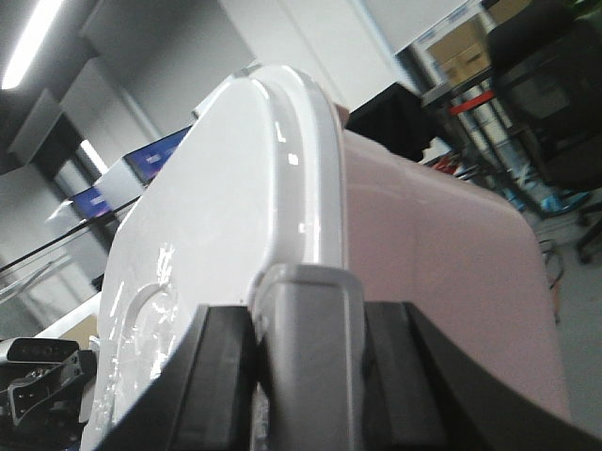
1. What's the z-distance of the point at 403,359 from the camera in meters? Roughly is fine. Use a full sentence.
The distance between the lens and the point at 403,359 is 0.09 m.
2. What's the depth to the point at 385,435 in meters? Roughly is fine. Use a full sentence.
The distance between the camera and the point at 385,435 comes out to 0.07 m.
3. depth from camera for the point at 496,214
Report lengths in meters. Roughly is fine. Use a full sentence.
The distance from the camera to the point at 496,214 is 0.25 m.
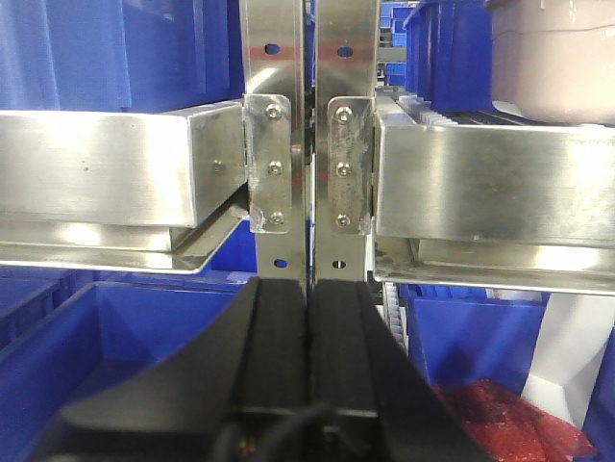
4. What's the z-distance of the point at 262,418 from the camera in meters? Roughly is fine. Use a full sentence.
The distance between the lens and the point at 262,418 is 0.07 m.
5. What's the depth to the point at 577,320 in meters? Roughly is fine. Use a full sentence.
The distance between the camera and the point at 577,320 comes out to 0.84 m.
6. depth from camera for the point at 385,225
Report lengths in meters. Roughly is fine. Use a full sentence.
The distance from the camera to the point at 385,225 is 0.30 m.
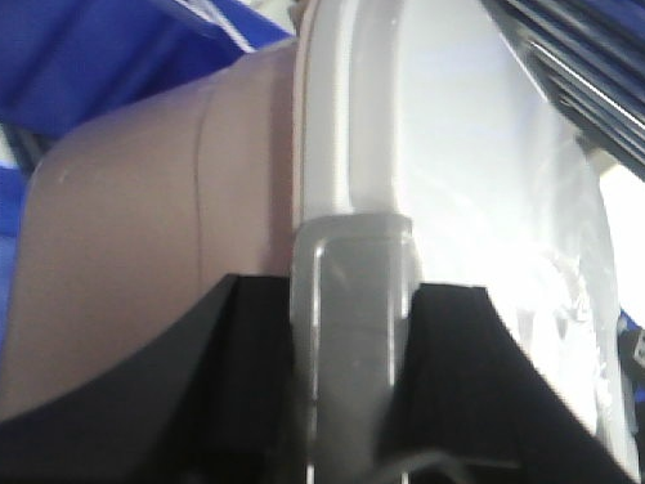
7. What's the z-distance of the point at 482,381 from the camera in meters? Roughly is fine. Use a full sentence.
The distance between the lens and the point at 482,381 is 0.09 m.
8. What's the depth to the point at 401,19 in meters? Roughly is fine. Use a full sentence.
The distance between the camera and the point at 401,19 comes out to 0.14 m.
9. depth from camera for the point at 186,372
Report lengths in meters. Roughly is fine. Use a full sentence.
The distance from the camera to the point at 186,372 is 0.08 m.
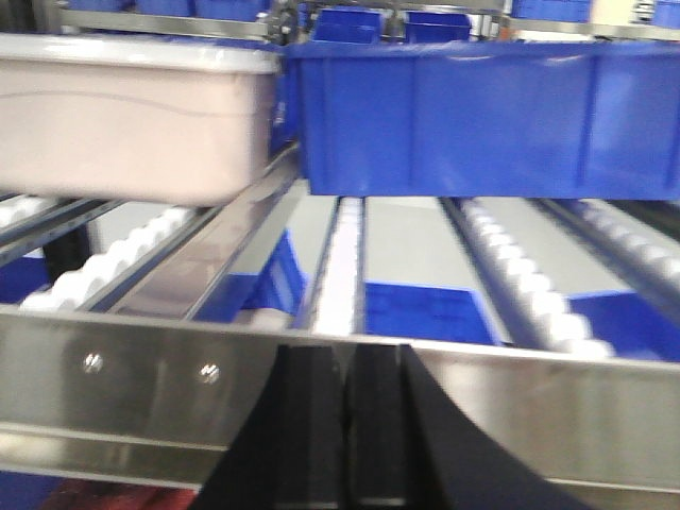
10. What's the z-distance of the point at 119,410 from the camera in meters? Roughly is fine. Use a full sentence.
The distance between the lens and the point at 119,410 is 0.26 m.
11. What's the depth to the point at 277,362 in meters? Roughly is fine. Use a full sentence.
The distance between the camera and the point at 277,362 comes out to 0.10 m.
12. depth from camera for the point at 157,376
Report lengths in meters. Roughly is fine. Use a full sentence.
The distance from the camera to the point at 157,376 is 0.26 m.
